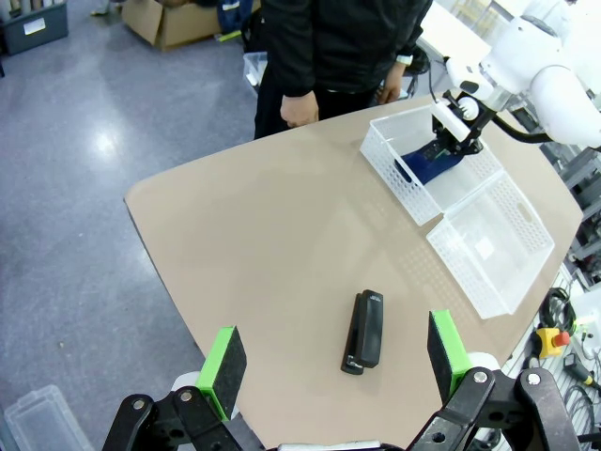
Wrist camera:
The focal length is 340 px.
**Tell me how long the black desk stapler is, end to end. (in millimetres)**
119

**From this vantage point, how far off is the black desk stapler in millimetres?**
423

